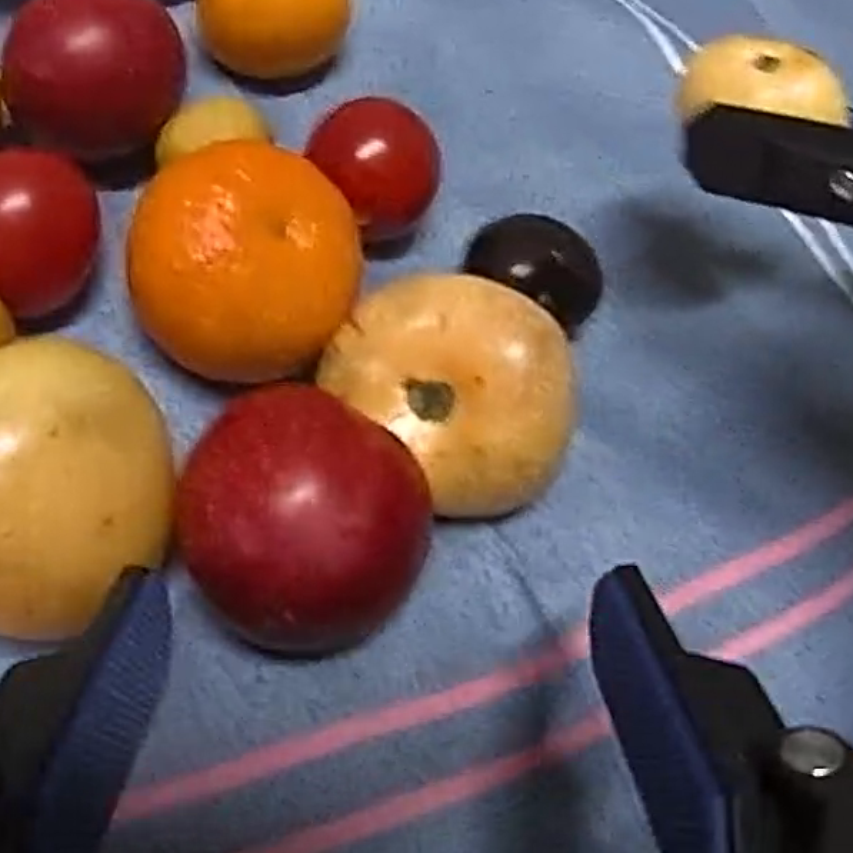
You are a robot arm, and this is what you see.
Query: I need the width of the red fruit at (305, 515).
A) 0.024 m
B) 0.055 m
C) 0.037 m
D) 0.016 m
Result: C
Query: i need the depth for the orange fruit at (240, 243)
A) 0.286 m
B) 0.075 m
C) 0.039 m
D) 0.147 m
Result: D
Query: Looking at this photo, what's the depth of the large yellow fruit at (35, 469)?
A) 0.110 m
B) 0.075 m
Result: A
